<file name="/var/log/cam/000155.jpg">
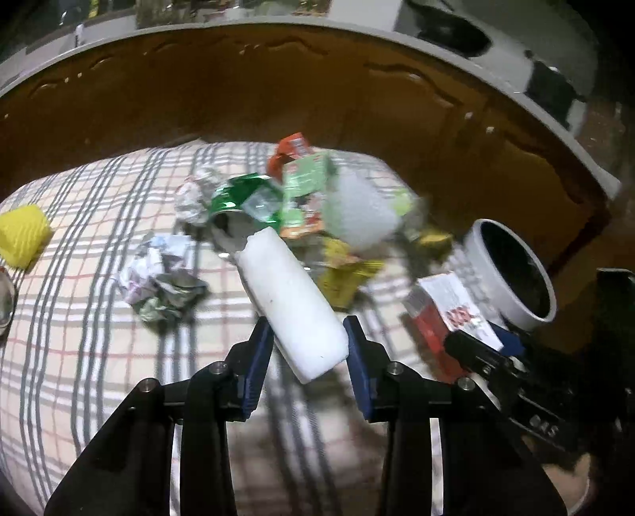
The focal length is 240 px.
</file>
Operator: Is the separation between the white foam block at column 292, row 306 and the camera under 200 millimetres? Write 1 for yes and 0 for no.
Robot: 1
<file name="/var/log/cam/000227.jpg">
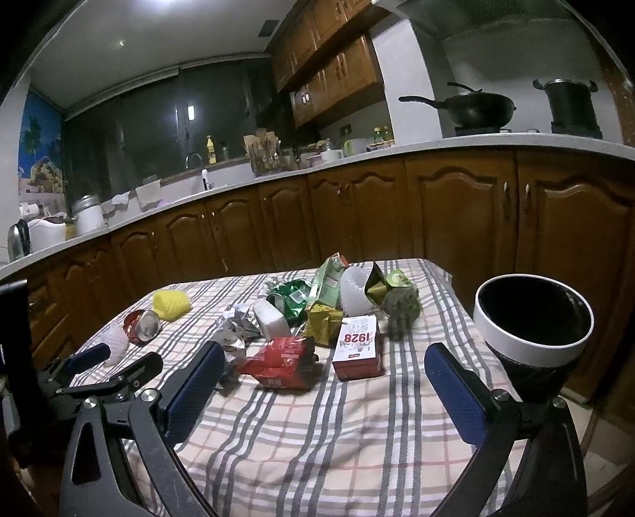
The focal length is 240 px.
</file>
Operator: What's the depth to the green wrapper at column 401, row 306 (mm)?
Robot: 325
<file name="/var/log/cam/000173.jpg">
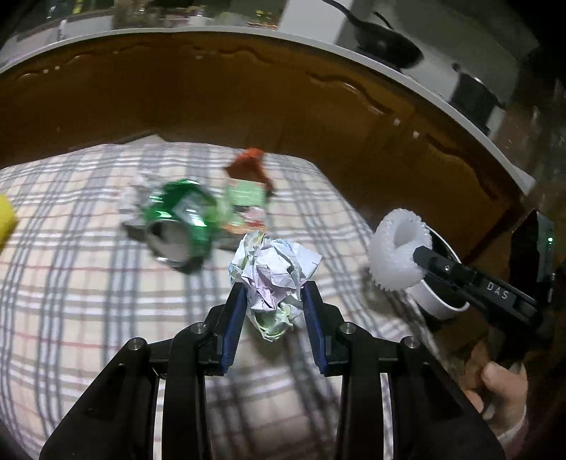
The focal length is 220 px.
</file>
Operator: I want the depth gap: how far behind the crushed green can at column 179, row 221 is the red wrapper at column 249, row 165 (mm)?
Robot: 102
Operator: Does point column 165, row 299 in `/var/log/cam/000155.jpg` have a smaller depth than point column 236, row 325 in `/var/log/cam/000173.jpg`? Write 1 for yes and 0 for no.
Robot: 0
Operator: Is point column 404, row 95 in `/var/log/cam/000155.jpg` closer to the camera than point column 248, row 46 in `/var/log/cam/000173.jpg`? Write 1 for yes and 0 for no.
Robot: 1
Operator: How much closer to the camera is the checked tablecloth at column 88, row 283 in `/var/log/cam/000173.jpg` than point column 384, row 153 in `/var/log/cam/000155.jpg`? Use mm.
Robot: 541
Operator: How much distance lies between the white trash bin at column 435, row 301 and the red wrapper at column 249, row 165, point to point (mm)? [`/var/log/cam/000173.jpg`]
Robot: 319
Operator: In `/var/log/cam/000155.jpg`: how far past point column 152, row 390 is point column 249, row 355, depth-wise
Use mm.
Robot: 25
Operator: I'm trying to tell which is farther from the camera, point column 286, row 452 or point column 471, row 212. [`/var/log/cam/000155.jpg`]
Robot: point column 471, row 212
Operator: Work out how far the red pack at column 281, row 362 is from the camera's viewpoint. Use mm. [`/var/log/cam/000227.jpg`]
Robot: 249
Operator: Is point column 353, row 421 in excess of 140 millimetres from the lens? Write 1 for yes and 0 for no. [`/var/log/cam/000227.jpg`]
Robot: 1
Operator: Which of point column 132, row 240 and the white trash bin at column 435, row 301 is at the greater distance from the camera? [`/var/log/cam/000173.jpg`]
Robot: white trash bin at column 435, row 301
